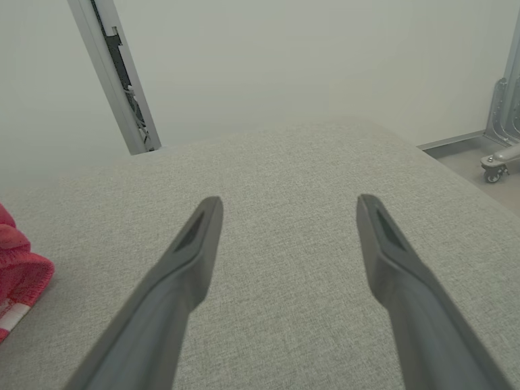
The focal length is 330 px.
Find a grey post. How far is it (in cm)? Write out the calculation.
Position in the image: (96, 42)
Opposite edges: (79, 33), (119, 19)
Size in the image = sqrt((119 - 79)**2 + (33 - 19)**2) = 42 px
True size ~ 7.6 cm
Distance = focal length * true size / size in the image = 330 * 7.6 / 42 = 59.7 cm
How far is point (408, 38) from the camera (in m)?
0.792
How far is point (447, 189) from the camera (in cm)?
32.4
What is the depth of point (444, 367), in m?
0.056
